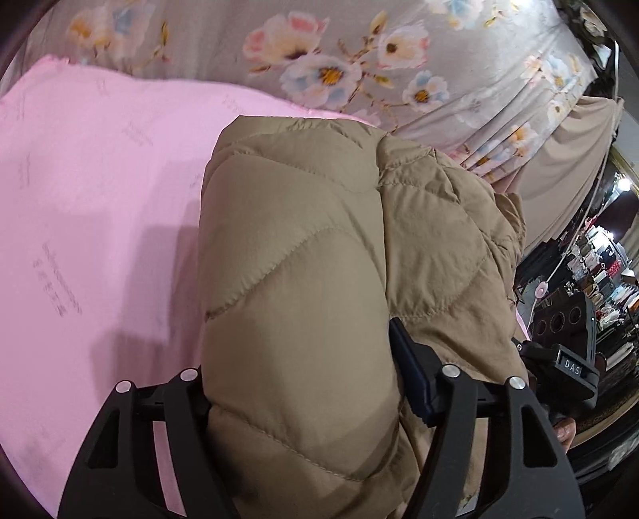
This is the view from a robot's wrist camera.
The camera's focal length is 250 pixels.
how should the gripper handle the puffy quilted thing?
grip a thick fold, lift slowly
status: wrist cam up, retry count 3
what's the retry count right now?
3 retries
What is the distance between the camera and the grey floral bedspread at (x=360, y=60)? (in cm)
49.6 centimetres
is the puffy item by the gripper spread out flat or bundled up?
bundled up, looks folded
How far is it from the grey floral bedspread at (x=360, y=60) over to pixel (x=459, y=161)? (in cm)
58.5 centimetres
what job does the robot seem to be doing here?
It seems to be folding or moving a padded garment on a bed.
